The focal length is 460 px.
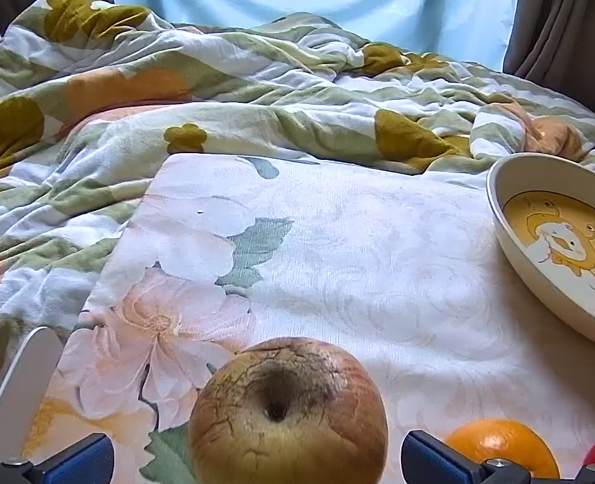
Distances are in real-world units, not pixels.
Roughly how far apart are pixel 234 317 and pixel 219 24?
1426 mm

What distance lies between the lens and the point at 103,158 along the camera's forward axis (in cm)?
63.8

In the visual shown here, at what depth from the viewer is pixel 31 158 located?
71.5 cm

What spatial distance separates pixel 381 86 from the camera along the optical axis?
98.3 centimetres

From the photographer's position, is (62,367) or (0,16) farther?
(0,16)

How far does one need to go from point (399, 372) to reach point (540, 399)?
8.1 cm

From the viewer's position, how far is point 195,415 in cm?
14.4

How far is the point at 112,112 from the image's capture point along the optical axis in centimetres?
73.4

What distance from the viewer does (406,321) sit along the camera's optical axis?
240mm

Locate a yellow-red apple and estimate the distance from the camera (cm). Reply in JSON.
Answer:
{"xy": [288, 437], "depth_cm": 12.8}

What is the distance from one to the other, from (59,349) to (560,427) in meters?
0.257

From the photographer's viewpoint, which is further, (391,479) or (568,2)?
(568,2)

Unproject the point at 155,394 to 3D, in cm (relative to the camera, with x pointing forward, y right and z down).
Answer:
(19.5, -6.6, 6.9)

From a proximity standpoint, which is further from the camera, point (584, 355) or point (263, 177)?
point (263, 177)

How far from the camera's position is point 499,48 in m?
1.393

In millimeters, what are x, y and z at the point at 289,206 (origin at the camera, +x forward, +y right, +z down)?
(308, -5, -24)

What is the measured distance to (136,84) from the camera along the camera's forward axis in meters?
0.770

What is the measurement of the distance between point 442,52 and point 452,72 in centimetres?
47.5

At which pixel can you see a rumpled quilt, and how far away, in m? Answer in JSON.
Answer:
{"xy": [14, 151], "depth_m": 0.721}
